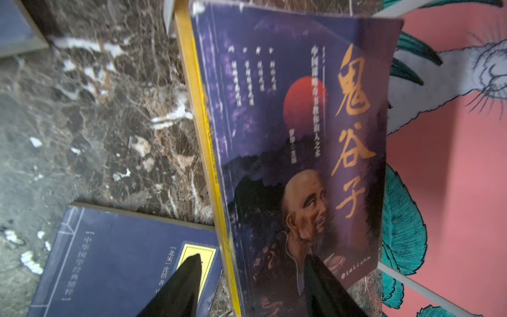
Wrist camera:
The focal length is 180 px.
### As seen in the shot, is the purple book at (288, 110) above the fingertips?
Yes.

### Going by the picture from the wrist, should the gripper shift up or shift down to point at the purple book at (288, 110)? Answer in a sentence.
Shift up, then it points at the purple book at (288, 110).

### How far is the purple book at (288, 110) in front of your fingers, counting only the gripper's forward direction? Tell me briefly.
Roughly 0.055 metres.

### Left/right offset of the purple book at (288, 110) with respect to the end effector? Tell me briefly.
Estimate: 0.025 metres to the right.

